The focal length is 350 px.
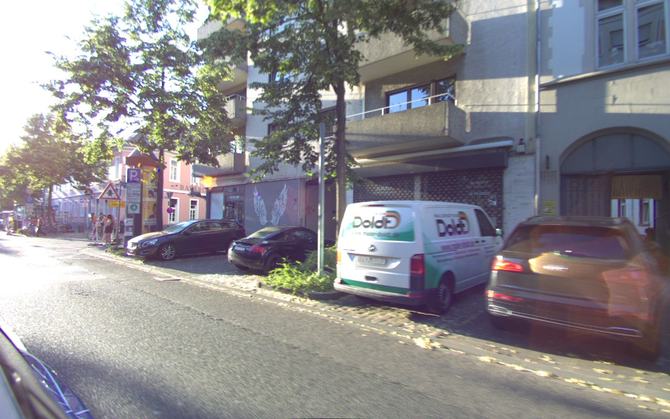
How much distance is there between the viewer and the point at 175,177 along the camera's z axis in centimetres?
3684

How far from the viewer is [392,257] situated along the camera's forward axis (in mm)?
5620

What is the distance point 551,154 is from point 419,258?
7.08m

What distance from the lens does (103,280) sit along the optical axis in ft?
29.2

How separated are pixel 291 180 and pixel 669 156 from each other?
44.3 feet

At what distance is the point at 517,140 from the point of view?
1059cm

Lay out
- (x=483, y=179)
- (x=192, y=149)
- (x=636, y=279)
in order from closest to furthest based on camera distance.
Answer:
(x=636, y=279), (x=483, y=179), (x=192, y=149)

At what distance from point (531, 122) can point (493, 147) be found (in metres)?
1.21

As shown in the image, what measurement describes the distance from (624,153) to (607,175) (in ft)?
2.15

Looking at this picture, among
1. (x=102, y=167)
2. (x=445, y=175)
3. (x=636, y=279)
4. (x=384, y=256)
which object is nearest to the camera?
(x=636, y=279)

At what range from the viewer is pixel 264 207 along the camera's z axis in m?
18.7

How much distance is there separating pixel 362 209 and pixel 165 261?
9.17 meters

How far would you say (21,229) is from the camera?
31.4 metres

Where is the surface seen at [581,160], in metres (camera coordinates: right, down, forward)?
(7.03, -1.30, 9.71)

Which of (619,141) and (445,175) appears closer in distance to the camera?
(619,141)

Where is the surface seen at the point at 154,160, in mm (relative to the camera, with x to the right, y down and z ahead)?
(-8837, -2329, 17524)

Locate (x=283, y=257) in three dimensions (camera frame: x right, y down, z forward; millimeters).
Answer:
(-1303, 1343, 9798)

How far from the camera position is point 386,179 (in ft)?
44.7

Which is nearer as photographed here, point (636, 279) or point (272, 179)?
point (636, 279)

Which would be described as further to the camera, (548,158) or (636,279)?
(548,158)

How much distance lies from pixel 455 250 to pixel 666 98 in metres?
7.24

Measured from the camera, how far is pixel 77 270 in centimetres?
1047

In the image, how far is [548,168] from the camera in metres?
10.0
